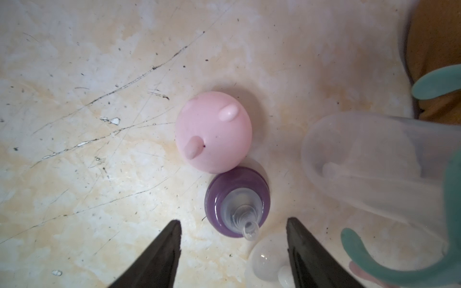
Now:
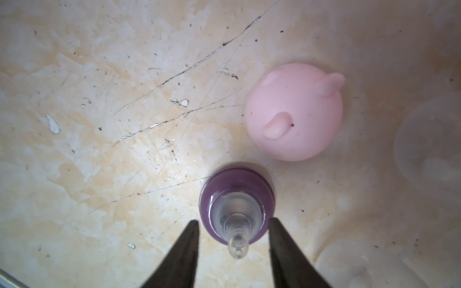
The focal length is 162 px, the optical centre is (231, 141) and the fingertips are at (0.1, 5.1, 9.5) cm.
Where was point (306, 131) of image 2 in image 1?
[216, 150]
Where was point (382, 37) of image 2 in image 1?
[287, 69]
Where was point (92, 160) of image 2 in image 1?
[5, 184]
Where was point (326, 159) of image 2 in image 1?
[252, 168]
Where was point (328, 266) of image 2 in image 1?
[260, 261]
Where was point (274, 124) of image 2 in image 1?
[189, 146]
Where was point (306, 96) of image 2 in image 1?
[212, 122]
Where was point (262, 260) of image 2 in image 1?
[201, 265]
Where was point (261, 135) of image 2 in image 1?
[184, 153]
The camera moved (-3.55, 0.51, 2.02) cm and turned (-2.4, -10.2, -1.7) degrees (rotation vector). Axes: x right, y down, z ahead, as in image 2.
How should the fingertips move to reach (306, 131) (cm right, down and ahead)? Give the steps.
Match in image 1: (216, 150)
Lens distortion: small
Without the rotation = (216, 150) rotated by (2.4, 10.2, 1.7) degrees = (245, 143)
Disparity in x = 245 - 306 = -61 px
Pixels from centre = 245 - 231 = 14 px
Depth = (focal length * move right - pixels from centre * move ahead) / disparity = (162 * (-3.55) - 14 * 2.02) / (-61) = (-575.1 - 28.28) / (-61) = -603.38 / (-61) = 9.9 cm
Right of the camera = (x - centre x) * depth / focal length = (306 - 231) * 9.9 / 162 = 4.6 cm
Down from the camera = (y - centre y) * depth / focal length = (131 - 141) * 9.9 / 162 = -0.6 cm
From the fingertips = (right, down, depth) - fingertips = (4.6, -0.6, 9.9) - (0.1, 5.1, 9.5) = (4.5, -5.7, 0.4) cm
Between the fingers? no
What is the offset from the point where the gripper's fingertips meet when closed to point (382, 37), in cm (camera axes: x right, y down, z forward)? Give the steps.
Match in image 1: (287, 69)
Lens distortion: small
Without the rotation = (287, 69) rotated by (2.4, 10.2, 1.7) degrees = (326, 56)
Disparity in x = 326 - 382 = -56 px
Pixels from centre = 326 - 231 = 95 px
Depth = (focal length * move right - pixels from centre * move ahead) / disparity = (162 * (-3.55) - 95 * 2.02) / (-56) = (-575.1 - 191.9) / (-56) = -767 / (-56) = 13.7 cm
Right of the camera ~ 12.8 cm
Down from the camera ~ -8.3 cm
From the fingertips = (right, down, depth) - fingertips = (12.8, -8.3, 13.7) - (0.1, 5.1, 9.5) = (12.7, -13.4, 4.2) cm
Between the fingers? no
